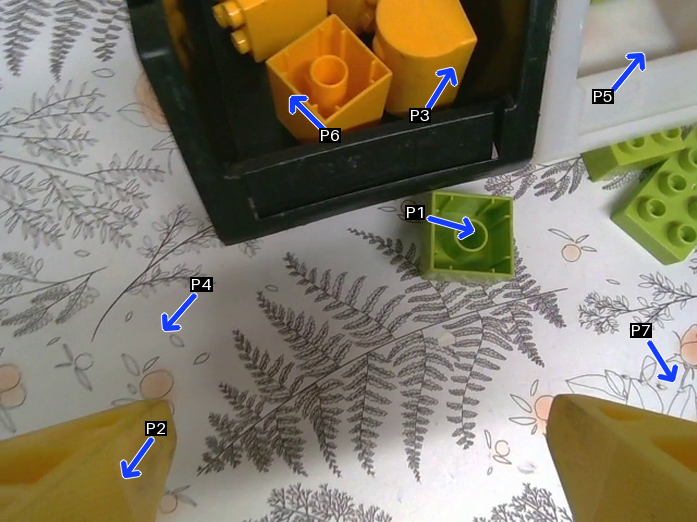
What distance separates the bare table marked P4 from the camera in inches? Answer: In this image, the depth of the bare table marked P4 is roughly 6.7 in.
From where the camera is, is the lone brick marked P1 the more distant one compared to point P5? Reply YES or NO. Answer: NO.
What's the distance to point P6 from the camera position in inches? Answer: Point P6 appears at a camera distance of 5.9 in.
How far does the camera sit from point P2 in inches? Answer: From the viewpoint of this photo, point P2 is 3.0 in away.
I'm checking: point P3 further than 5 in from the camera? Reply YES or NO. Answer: YES.
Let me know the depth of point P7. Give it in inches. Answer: Point P7 lies at roughly 6.9 in from the camera.
